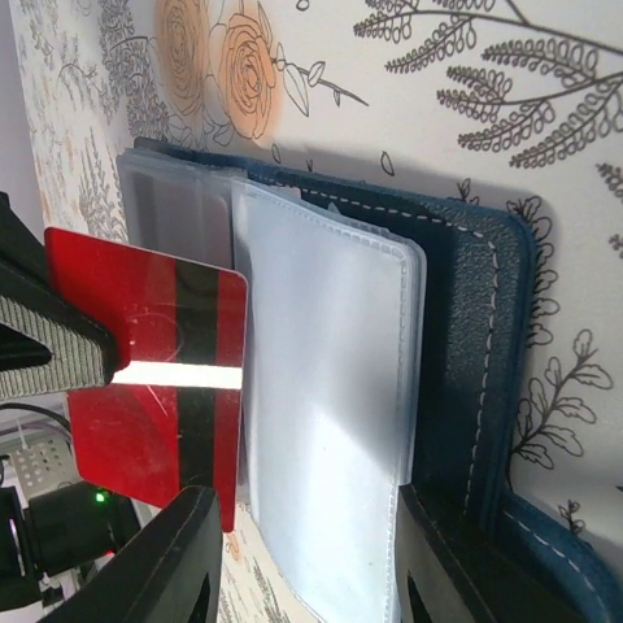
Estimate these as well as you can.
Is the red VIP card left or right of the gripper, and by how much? 44 mm left
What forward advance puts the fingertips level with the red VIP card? 53 mm
